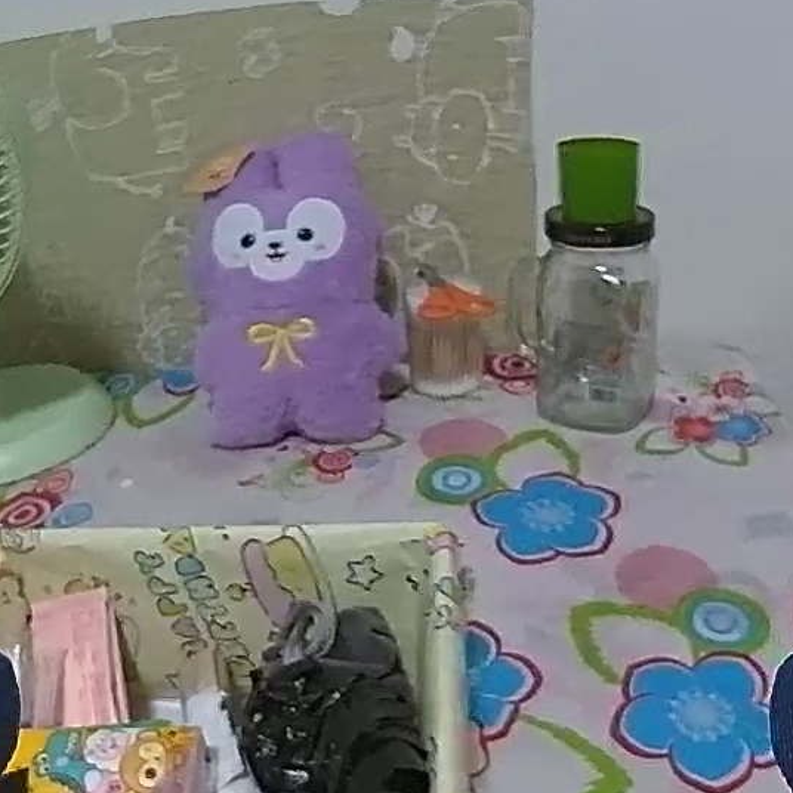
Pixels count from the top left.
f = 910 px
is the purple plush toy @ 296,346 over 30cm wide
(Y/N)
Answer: N
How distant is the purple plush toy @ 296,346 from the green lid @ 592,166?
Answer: 22.2cm
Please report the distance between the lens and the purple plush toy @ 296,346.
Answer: 59.5cm
